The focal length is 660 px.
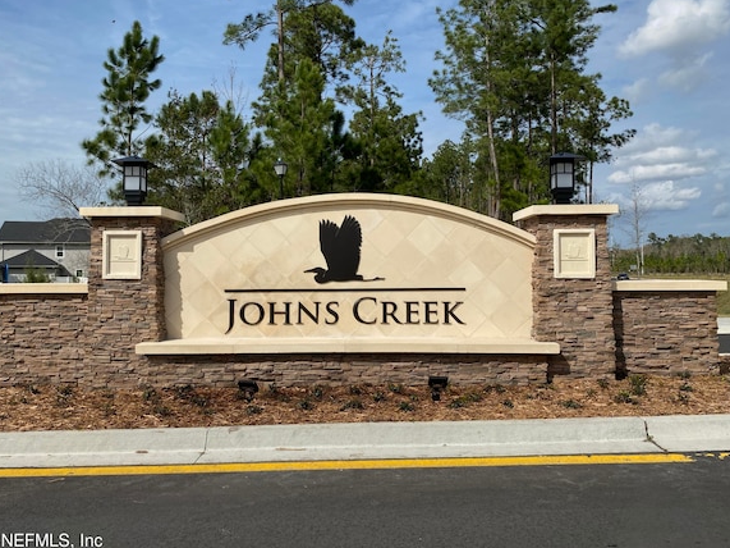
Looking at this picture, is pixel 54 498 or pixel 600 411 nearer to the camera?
pixel 54 498

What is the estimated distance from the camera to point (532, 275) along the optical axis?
30.1 ft

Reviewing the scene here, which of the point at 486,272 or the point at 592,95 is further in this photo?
the point at 592,95

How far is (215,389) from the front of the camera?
340 inches

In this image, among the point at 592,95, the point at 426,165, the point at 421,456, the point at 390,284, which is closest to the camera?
the point at 421,456

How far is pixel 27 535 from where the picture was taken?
4.63 metres

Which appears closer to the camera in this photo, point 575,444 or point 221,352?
point 575,444

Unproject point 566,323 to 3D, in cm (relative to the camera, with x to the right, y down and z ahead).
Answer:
(269, 65, 891)

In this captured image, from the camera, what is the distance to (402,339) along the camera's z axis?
897 centimetres

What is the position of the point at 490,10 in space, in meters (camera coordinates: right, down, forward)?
(6.20, -13.00, 32.72)

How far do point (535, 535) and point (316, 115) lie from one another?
1903cm

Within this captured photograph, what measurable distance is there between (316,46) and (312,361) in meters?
29.7

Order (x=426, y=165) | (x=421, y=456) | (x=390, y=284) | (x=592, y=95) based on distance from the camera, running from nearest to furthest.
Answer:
1. (x=421, y=456)
2. (x=390, y=284)
3. (x=592, y=95)
4. (x=426, y=165)

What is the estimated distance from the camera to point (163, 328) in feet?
29.9

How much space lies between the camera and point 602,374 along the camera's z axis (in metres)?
8.87

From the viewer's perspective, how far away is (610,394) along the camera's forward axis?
8212mm

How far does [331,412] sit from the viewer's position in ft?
24.9

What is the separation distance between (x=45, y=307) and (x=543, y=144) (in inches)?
1266

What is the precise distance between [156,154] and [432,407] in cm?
2141

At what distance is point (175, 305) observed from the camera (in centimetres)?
924

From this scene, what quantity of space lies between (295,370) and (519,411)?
292 centimetres

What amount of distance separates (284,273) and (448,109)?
29452mm

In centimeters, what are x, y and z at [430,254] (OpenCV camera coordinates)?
(90, -28, 919)
